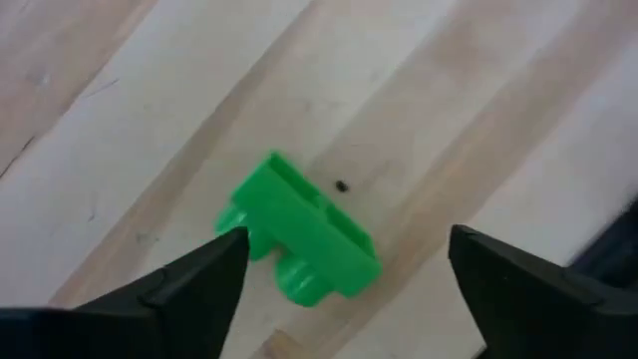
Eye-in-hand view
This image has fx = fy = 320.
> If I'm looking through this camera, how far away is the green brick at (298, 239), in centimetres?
It's about 11.4 centimetres away.
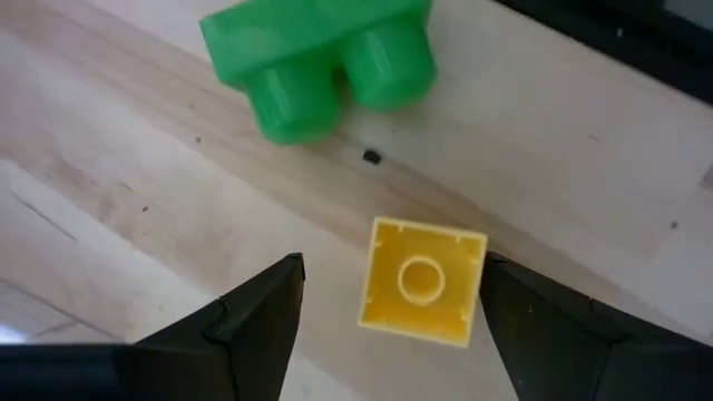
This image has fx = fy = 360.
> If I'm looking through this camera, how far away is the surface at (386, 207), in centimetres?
It's about 12.1 centimetres away.
